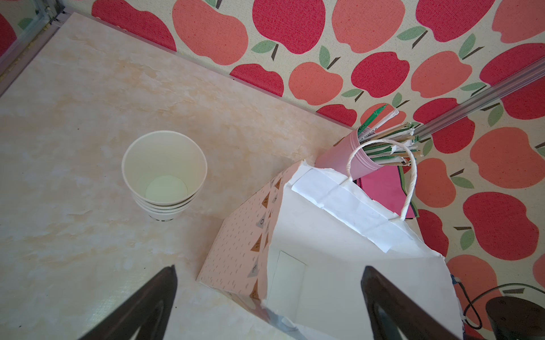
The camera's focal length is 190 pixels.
### If I tell someone to run a cable straight from the camera to one object, which needs more cable, the pink tumbler @ (333,159) or the white cup @ (163,164)?
the pink tumbler

### Suppose something hits the pink tumbler @ (333,159) on the side opposite the white cup @ (163,164). Does the pink tumbler @ (333,159) move right or left in the image?
left

### On which side of the pink tumbler @ (333,159), right or left as the camera sees it, should a brace go so it doesn't tip when the gripper pushes it sideways?
right

